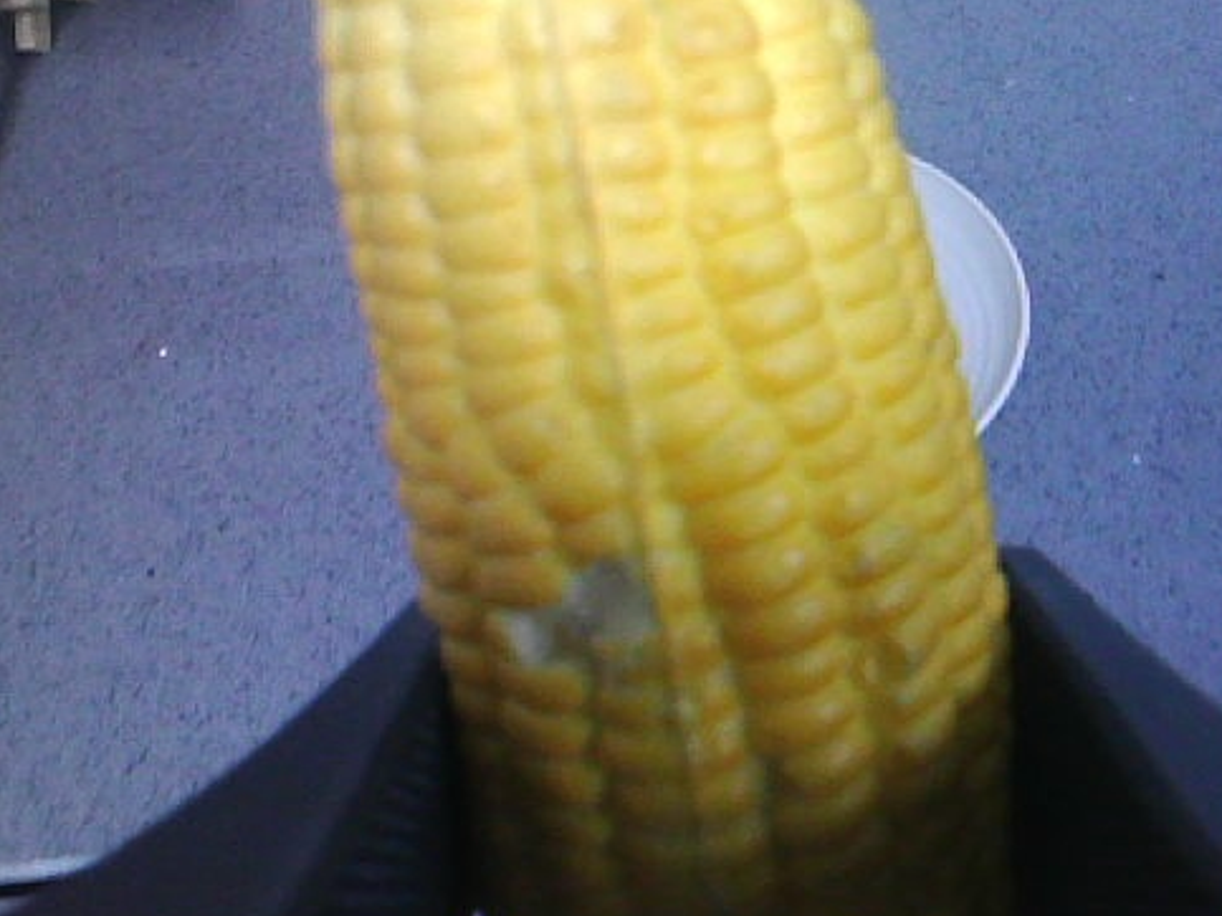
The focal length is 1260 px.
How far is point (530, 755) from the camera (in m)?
0.10
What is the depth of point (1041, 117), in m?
0.62
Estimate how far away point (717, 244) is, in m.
0.09
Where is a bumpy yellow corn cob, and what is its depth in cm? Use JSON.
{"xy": [681, 441], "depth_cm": 8.8}
